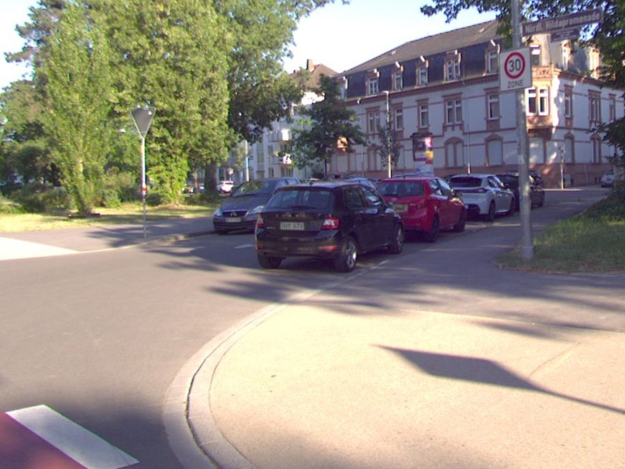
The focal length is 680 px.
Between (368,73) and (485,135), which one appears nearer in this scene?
(485,135)

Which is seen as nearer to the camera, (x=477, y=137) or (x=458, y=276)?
(x=458, y=276)

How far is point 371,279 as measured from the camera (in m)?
9.69

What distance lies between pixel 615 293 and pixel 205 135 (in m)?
27.7

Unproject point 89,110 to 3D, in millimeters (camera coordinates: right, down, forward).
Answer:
(-8698, -4820, 28039)

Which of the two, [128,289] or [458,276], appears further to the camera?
[128,289]

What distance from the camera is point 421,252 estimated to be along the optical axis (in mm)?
12199

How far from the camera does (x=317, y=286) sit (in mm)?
9802

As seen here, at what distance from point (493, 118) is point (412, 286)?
161ft

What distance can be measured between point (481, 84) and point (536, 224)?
134 feet

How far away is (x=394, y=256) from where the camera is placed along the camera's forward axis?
1216cm

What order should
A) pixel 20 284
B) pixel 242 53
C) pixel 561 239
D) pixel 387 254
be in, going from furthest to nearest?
1. pixel 242 53
2. pixel 387 254
3. pixel 561 239
4. pixel 20 284

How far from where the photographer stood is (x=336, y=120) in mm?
42175

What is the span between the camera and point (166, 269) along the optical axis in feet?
39.4

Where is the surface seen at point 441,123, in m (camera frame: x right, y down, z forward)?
(11.64, -9.71, 59.85)

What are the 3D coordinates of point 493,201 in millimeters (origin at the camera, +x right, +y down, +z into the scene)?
(5638, -1002, 20577)

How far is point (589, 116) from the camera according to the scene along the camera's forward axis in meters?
57.4

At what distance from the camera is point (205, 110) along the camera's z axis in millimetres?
33682

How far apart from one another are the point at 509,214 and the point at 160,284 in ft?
49.2

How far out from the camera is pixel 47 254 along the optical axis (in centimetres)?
1669

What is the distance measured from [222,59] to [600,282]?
29107mm

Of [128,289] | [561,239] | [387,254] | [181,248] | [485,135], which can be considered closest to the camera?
[128,289]

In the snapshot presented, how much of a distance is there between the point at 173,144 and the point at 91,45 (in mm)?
6741
